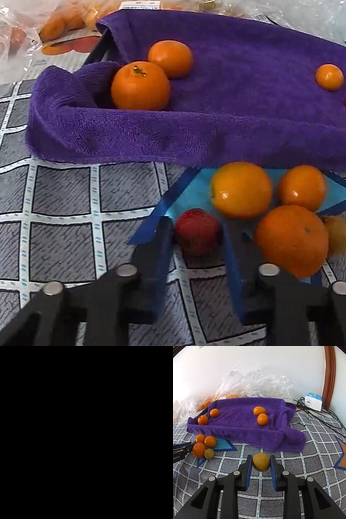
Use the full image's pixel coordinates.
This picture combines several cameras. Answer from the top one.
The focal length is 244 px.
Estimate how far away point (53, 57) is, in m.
0.232
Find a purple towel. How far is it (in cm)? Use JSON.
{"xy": [240, 108], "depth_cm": 19.5}
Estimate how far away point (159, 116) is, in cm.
12.7
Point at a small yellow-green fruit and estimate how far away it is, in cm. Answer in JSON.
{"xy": [338, 236], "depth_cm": 11.8}
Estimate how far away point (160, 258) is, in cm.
8.7
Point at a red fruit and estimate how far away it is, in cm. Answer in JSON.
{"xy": [198, 230], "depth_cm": 11.3}
